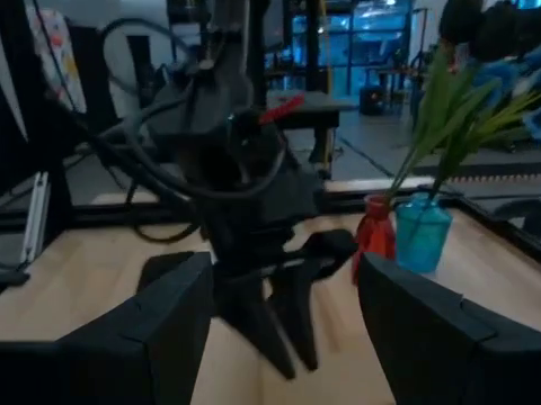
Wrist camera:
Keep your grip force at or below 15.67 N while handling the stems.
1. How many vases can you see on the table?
Two
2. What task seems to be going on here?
Possibly arranging flowers in vases
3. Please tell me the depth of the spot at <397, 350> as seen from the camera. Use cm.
8.3 cm
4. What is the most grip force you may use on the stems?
15.67 N
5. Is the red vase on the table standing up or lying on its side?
The red vase is standing upright.
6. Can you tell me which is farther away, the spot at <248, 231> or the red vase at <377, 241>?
The red vase at <377, 241>
